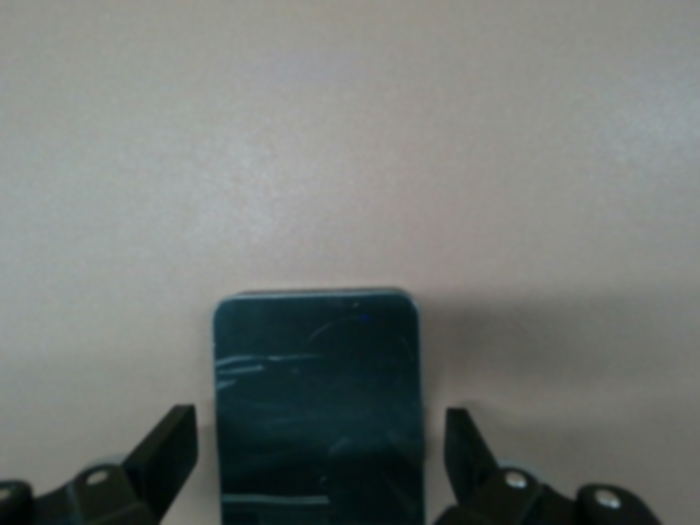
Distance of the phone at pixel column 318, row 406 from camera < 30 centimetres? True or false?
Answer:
true
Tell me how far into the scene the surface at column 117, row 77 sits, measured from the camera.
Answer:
16.3 centimetres
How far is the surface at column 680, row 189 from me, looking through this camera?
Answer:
15.1 centimetres
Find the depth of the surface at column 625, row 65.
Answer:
15.2 centimetres
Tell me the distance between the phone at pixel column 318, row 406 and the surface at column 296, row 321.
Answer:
3.0 centimetres
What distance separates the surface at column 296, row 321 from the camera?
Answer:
14.5 centimetres
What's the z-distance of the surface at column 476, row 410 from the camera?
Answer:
15.6 centimetres
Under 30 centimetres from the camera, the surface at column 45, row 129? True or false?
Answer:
true
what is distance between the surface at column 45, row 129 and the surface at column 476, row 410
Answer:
19.7 centimetres
